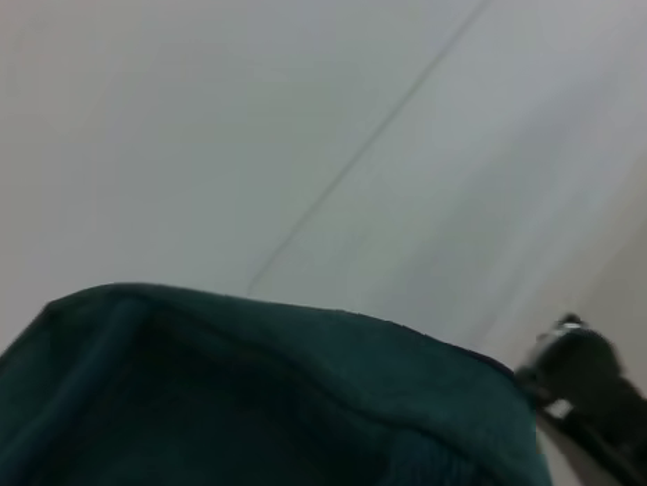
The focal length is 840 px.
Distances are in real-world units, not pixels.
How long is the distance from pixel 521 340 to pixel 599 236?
0.203 m

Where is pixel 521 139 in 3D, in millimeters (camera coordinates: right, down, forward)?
(207, -109, 884)

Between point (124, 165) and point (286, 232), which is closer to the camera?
point (124, 165)

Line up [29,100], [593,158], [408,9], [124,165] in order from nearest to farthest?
[29,100]
[124,165]
[408,9]
[593,158]

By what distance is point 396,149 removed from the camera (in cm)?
71.1

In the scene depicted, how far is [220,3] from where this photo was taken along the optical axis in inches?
18.69

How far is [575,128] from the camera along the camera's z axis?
975 mm

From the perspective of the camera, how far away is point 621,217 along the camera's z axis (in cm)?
134.1

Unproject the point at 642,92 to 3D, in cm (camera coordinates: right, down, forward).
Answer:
(40.0, -19.0, 106.3)

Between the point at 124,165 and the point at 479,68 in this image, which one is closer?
the point at 124,165

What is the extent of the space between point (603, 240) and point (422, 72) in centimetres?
77.8

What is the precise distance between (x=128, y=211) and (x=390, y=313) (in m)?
0.437

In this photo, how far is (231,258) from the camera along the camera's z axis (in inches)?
24.98

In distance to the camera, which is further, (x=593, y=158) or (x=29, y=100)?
(x=593, y=158)

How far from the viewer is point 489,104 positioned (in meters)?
0.787

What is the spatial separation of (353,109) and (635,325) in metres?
1.062

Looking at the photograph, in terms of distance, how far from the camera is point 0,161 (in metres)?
0.435

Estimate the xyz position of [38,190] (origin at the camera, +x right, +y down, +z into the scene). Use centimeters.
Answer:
(-15.6, -2.9, 46.5)

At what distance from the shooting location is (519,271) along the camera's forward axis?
44.54 inches

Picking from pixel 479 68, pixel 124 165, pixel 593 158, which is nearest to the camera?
pixel 124 165

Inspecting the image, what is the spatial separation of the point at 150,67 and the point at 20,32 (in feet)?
0.273

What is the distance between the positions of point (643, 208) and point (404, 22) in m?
0.939

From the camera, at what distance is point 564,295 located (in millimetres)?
1360
